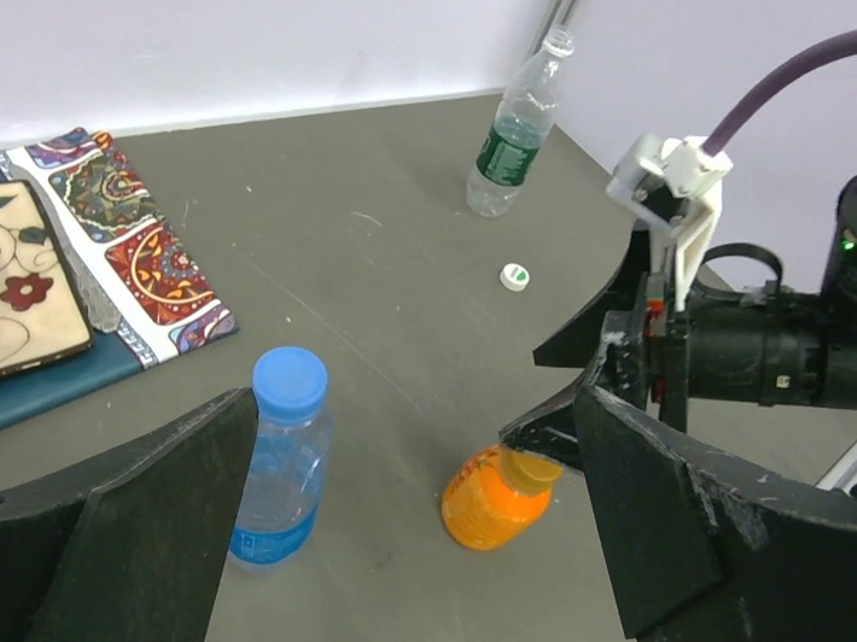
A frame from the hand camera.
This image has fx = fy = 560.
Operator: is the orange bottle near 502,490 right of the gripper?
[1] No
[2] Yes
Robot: 2
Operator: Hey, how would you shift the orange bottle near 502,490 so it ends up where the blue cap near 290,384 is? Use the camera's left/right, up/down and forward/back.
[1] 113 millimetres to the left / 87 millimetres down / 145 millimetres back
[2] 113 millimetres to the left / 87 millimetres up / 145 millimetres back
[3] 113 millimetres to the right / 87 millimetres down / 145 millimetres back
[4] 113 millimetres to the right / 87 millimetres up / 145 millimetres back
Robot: 2
